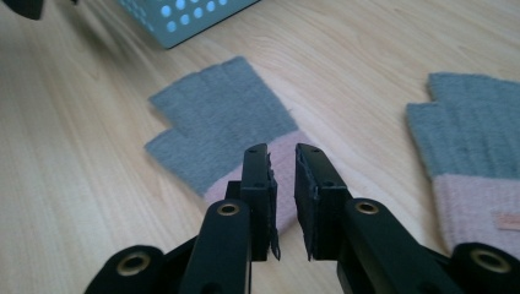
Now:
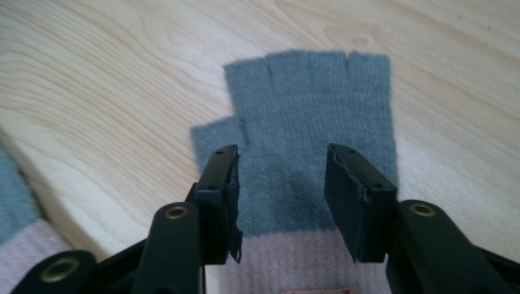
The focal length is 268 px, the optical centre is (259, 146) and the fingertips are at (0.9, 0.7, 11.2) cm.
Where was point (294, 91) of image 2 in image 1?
[484, 99]
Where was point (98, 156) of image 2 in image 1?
[327, 107]
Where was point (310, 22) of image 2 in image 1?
[488, 63]
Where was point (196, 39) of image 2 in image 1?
[399, 56]
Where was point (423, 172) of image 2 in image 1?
out of view
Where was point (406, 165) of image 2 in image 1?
out of view
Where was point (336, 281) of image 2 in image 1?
out of view
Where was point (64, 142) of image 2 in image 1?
[302, 94]
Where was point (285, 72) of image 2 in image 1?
[476, 86]
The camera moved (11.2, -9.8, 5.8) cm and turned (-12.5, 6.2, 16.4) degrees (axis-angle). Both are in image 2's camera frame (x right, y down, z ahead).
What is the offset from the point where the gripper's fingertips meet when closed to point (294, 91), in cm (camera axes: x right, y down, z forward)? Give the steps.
Same point in image 1: (484, 99)
Lens distortion: small
With the camera's turn undone = (484, 99) rotated by (12.5, -6.2, -16.4) degrees = (425, -18)
Parallax in x = 425 - 294 = 131 px
Pixels from centre = 425 - 259 = 166 px
Depth = (focal length * move right - pixels from centre * move ahead) / parallax = (268 * 11.2 - 166 * 5.8) / 131 = (3001.6 - 962.8) / 131 = 2038.8 / 131 = 15.6 cm
Right of the camera = (x - centre x) * depth / focal length = (294 - 259) * 15.6 / 268 = 2.0 cm
Down from the camera = (y - centre y) * depth / focal length = (91 - 146) * 15.6 / 268 = -3.2 cm
Offset = (right, down, depth) - fingertips = (2.0, -3.2, 15.6) - (0.9, 0.7, 11.2) = (1.1, -3.9, 4.4) cm
If I closed now, would that point be between the fingertips? no
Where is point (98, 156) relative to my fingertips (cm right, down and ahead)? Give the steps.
Same point in image 1: (327, 107)
Lens distortion: small
With the camera's turn undone = (327, 107) rotated by (12.5, -6.2, -16.4) degrees = (278, 32)
Parallax in x = 278 - 98 = 180 px
Pixels from centre = 278 - 259 = 19 px
Depth = (focal length * move right - pixels from centre * move ahead) / parallax = (268 * 11.2 - 19 * 5.8) / 180 = (3001.6 - 110.2) / 180 = 2891.4 / 180 = 16.1 cm
Right of the camera = (x - centre x) * depth / focal length = (98 - 259) * 16.1 / 268 = -9.7 cm
Down from the camera = (y - centre y) * depth / focal length = (156 - 146) * 16.1 / 268 = 0.6 cm
Offset = (right, down, depth) - fingertips = (-9.7, 0.6, 16.1) - (0.9, 0.7, 11.2) = (-10.6, -0.1, 4.9) cm
If I closed now, would that point be between the fingertips? no
